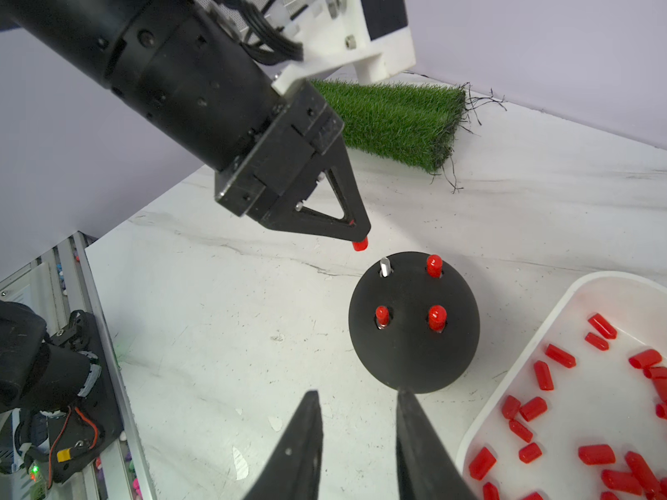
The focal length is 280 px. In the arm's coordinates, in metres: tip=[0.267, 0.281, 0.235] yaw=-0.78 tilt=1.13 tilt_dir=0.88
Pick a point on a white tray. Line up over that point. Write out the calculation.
White tray: at (599, 294)
Going straight down, the gripper lands at: (395, 450)
Offset right in the image ≈ 0.204 m
Offset up in the image ≈ 0.112 m
Image right, in the arm's axes = (cos(yaw), sin(yaw)) = (cos(-0.78), sin(-0.78)) = (0.711, -0.703)
Image up, in the arm's axes = (-sin(yaw), cos(yaw)) = (0.703, 0.711)
Move = offset right × image right + offset up × image up = 0.204 × (0.711, -0.703) + 0.112 × (0.703, 0.711) = (0.224, -0.064) m
Goal = tip + move = (0.267, 0.281) + (0.224, -0.064) = (0.491, 0.217) m
Length of the move = √(0.224² + (-0.064)²) = 0.233 m
Already lined up (within 0.02 m)? 0.233 ≥ 0.02, so no
